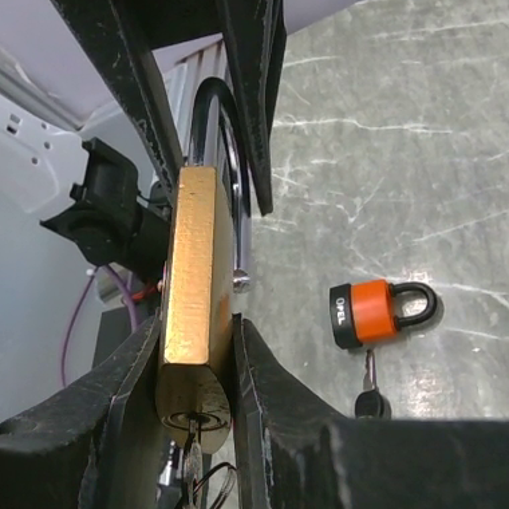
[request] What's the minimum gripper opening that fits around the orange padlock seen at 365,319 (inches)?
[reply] 1.6 inches
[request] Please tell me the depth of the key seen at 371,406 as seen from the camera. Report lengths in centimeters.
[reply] 35.5 centimeters
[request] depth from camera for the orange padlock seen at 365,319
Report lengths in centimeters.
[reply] 36.8 centimeters
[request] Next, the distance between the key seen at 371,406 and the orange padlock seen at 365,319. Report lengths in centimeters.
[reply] 5.9 centimeters
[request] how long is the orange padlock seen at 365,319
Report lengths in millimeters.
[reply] 72 millimeters
